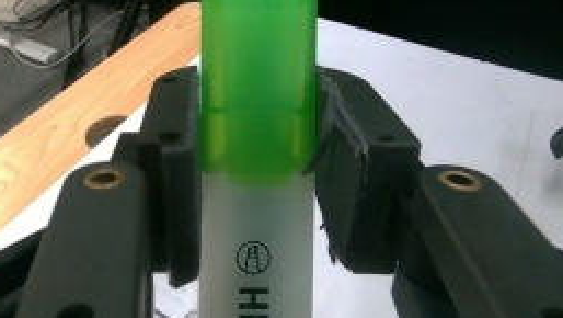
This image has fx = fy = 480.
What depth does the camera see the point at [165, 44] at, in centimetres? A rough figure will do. 53
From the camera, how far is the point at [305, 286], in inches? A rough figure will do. 4
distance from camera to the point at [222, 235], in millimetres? 99
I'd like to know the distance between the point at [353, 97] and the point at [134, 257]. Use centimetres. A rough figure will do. 5
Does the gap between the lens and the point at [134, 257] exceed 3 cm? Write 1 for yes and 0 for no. 1
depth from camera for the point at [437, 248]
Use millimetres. 72
